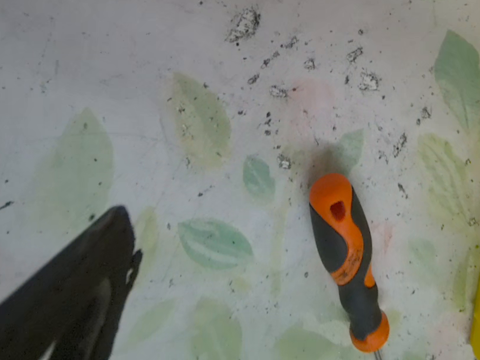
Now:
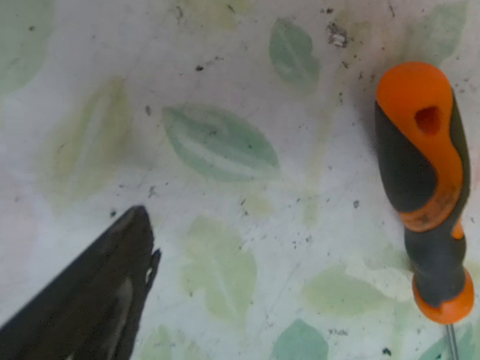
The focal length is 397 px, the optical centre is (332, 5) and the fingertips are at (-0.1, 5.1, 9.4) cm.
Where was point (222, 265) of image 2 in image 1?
[218, 332]
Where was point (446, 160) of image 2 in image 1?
[352, 234]
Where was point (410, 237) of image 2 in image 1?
[341, 293]
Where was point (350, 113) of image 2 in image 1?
[296, 211]
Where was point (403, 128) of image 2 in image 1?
[324, 217]
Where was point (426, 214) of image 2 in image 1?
[344, 270]
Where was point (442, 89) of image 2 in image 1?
[345, 190]
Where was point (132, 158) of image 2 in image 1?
[158, 261]
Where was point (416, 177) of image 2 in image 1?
[335, 248]
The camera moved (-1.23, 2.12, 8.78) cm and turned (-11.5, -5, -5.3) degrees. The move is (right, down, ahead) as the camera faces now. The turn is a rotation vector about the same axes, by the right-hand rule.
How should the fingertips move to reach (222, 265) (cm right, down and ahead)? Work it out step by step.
Match in image 1: (218, 332)
Lens distortion: small, but non-square pixels can throw off triangulation
Depth: about 12.4 cm
Right of the camera: about -3.4 cm
Down from the camera: about 7.6 cm
From the fingertips = (right, down, depth) - fingertips = (-3.4, 7.6, 12.4) - (-0.1, 5.1, 9.4) = (-3.3, 2.5, 3.0) cm
Between the fingers? no
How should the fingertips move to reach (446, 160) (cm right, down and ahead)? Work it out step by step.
Match in image 1: (352, 234)
Lens distortion: small
Without the rotation = (352, 234) rotated by (11.5, 5, 5.3) degrees = (368, 141)
Disparity in x = 368 - 446 = -78 px
Pixels from centre = 368 - 332 = 36 px
Depth = (focal length * move right - pixels from centre * move ahead) / disparity = (397 * (-1.23) - 36 * 8.78) / (-78) = (-488.31 - 316.08) / (-78) = -804.39 / (-78) = 10.3 cm
Right of the camera: about 3.0 cm
Down from the camera: about 3.8 cm
From the fingertips = (right, down, depth) - fingertips = (3.0, 3.8, 10.3) - (-0.1, 5.1, 9.4) = (3.1, -1.3, 0.9) cm
Between the fingers? maybe
